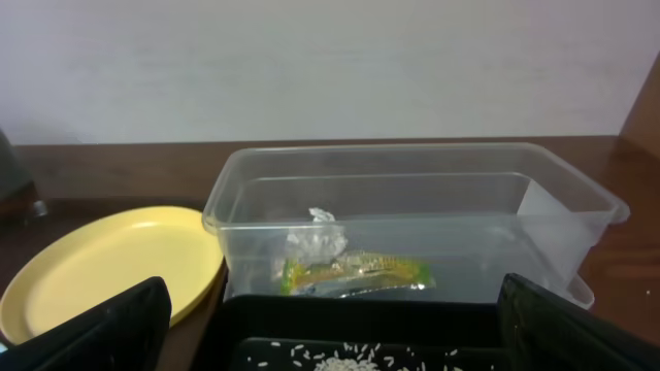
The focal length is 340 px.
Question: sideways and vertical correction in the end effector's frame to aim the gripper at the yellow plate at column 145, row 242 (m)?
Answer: Left 0.202 meters, down 0.141 meters.

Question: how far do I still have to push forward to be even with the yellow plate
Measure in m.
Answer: Approx. 0.235 meters.

